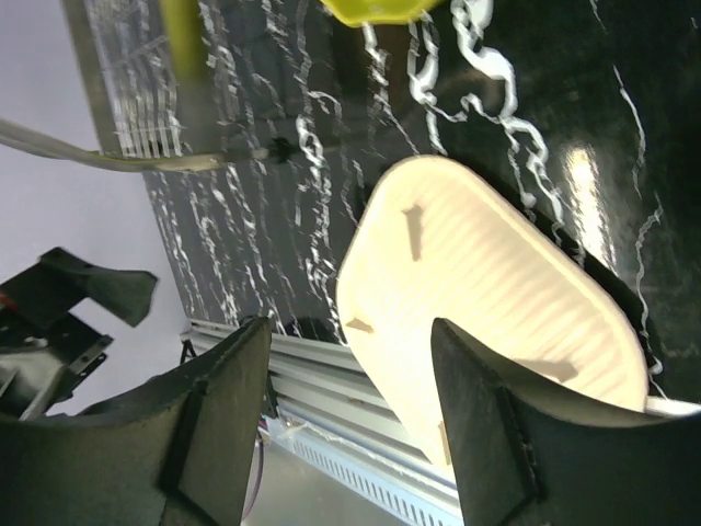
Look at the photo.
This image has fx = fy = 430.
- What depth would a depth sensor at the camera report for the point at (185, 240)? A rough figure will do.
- 68 cm.
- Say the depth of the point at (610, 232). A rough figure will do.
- 19 cm.
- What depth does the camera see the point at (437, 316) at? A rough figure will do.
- 26 cm.
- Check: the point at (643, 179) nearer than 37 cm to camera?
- Yes.
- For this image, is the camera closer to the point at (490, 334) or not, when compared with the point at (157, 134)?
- Yes.
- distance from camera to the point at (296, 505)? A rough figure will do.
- 62 cm.
